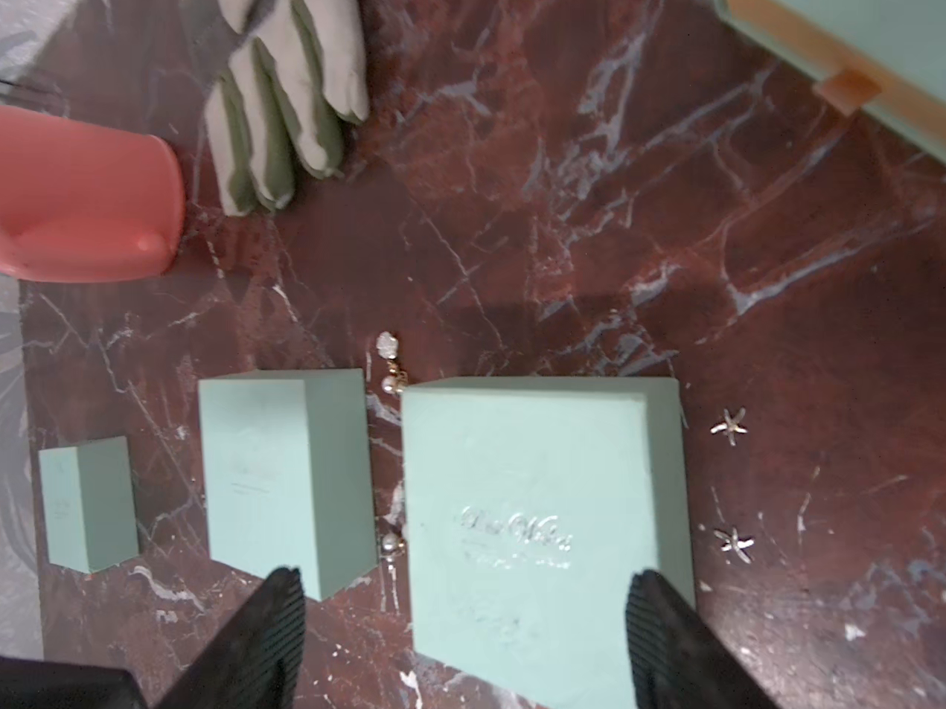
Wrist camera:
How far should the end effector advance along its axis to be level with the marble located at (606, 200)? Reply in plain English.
0.112 m.
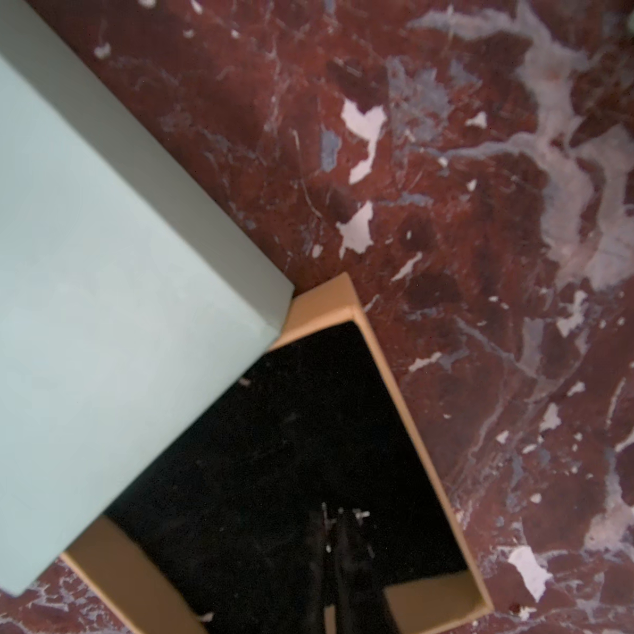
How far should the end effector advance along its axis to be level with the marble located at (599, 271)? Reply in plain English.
0.032 m.
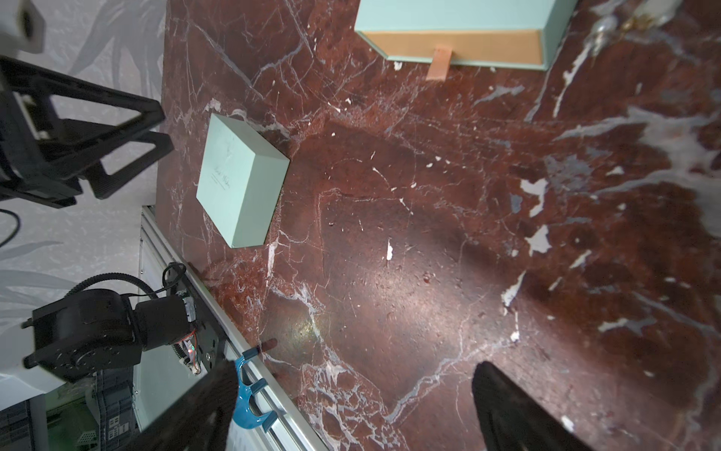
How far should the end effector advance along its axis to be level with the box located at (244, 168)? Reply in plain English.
0.154 m.
